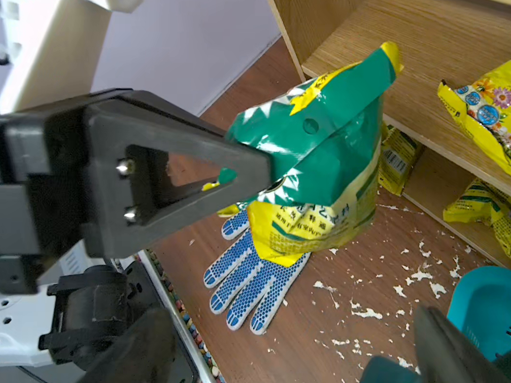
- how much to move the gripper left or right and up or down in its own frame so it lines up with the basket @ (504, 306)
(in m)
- right: 0.179 m, down: 0.145 m
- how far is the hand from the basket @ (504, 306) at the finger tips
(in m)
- 0.262 m
